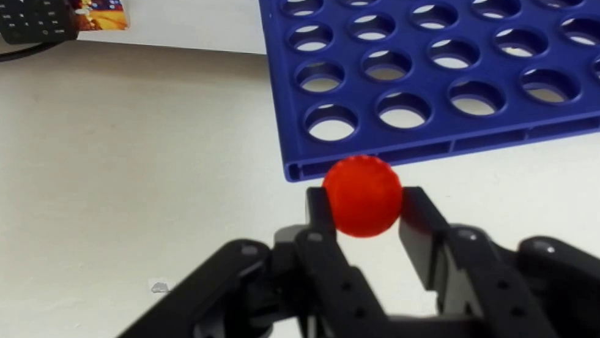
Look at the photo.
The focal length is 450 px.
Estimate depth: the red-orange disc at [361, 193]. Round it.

approximately 17 cm

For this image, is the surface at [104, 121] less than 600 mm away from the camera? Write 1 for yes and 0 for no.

1

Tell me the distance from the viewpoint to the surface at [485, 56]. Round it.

approximately 23 cm

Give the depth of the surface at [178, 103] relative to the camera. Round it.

approximately 44 cm

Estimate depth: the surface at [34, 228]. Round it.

approximately 35 cm

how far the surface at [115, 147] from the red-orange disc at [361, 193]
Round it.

approximately 30 cm

